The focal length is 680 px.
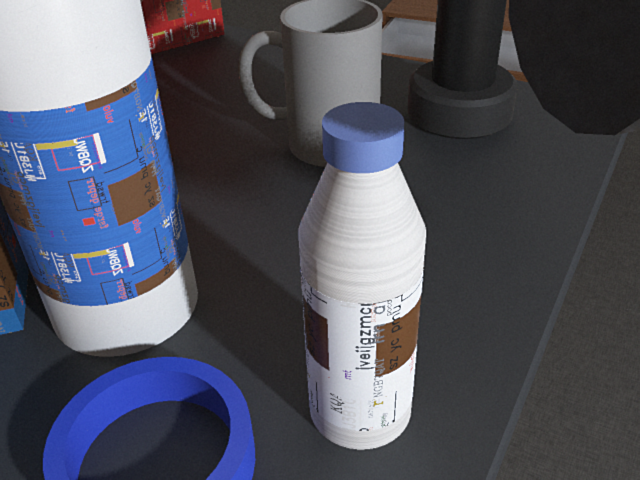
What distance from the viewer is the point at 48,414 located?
35.4 centimetres

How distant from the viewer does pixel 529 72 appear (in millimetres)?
196

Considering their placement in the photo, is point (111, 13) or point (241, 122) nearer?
point (111, 13)

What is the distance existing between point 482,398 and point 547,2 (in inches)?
8.95

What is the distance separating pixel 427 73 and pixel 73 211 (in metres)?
0.352

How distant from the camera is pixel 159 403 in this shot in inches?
14.08

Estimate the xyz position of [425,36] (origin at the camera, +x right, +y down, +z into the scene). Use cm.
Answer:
(31.2, -60.1, 200.4)

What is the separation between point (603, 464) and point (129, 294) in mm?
1229

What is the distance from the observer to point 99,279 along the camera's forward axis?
1.142ft

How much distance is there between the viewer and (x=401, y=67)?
665 mm

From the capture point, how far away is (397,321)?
282 mm

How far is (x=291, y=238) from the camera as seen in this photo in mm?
462

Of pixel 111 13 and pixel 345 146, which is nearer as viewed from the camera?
pixel 345 146

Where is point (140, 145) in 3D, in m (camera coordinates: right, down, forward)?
(-0.085, -0.045, 0.323)

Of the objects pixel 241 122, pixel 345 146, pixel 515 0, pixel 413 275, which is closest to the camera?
pixel 515 0

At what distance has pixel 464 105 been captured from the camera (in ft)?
1.753

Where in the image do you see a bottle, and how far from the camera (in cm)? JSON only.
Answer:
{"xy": [361, 280], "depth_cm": 26.2}

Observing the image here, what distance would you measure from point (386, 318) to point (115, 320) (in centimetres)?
16.5
